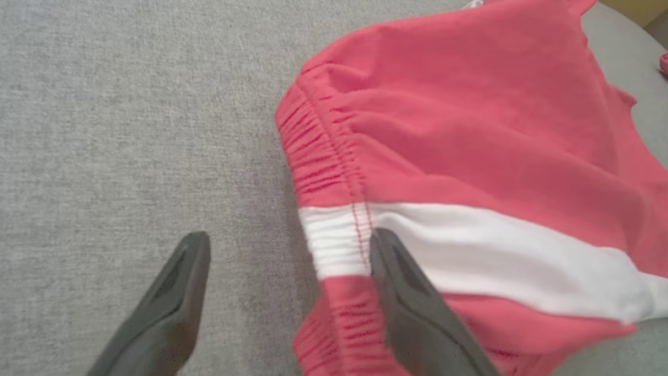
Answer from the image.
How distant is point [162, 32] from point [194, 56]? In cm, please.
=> 1.7 cm
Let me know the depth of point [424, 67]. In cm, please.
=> 16.4 cm
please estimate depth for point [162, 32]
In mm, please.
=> 171 mm
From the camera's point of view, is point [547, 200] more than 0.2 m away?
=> nope
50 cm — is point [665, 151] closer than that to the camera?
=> yep
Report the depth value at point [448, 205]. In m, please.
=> 0.122 m
